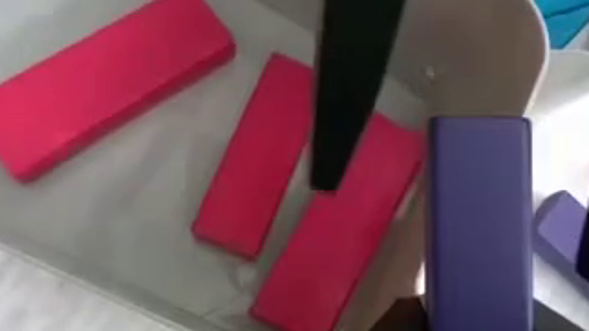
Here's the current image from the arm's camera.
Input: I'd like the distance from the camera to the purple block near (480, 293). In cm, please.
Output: 8.3 cm
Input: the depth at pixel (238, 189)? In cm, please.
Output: 22.7 cm
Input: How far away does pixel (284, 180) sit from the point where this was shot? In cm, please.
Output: 23.0 cm
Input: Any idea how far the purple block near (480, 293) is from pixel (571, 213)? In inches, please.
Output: 7.0 in
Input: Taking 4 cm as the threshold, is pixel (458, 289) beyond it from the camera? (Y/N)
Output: Y
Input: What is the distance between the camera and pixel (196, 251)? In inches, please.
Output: 9.1 in
